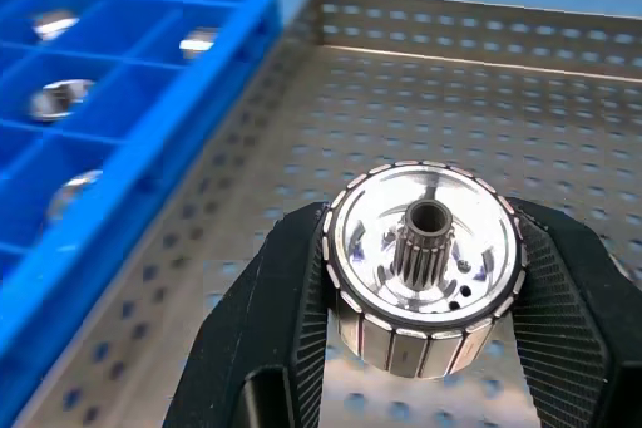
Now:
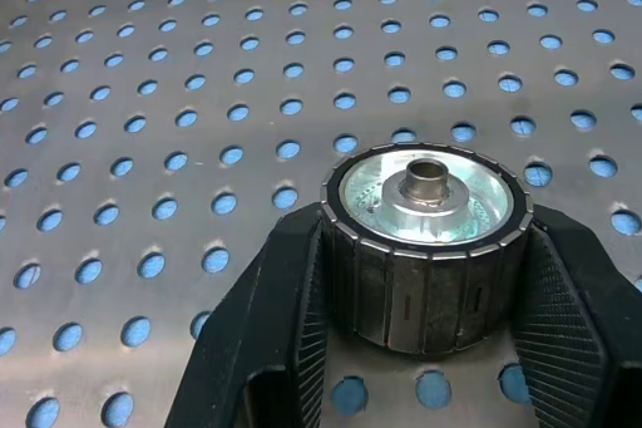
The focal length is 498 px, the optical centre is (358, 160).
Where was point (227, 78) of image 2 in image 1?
hidden
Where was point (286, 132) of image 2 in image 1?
hidden
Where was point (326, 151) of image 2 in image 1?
hidden
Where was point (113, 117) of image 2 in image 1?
hidden
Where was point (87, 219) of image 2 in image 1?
hidden
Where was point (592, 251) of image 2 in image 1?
on the gripper
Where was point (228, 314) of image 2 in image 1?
on the gripper
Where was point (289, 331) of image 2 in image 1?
on the gripper
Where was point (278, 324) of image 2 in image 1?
on the gripper
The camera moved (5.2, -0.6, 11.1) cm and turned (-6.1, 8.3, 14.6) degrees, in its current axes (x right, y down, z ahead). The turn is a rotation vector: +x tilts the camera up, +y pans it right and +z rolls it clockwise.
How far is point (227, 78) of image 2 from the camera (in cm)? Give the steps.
Match in image 1: hidden, so can't triangulate
Estimated depth ≈ 16.7 cm
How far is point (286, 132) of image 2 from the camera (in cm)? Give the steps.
Match in image 1: hidden, so can't triangulate
Estimated depth ≈ 14.8 cm
